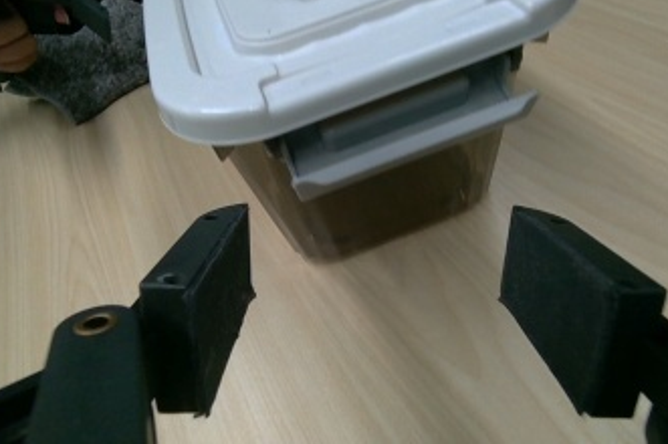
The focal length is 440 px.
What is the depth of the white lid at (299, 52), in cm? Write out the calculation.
Real size ≈ 13.2 cm
Opposite edges: (148, 52), (497, 52)
Size in the image = 497 - 148 = 349 px
Depth = focal length × real size / size in the image = 440 × 13.2 / 349 = 16.6 cm
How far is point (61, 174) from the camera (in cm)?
36.6
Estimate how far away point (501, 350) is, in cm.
20.6
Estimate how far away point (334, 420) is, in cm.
20.1
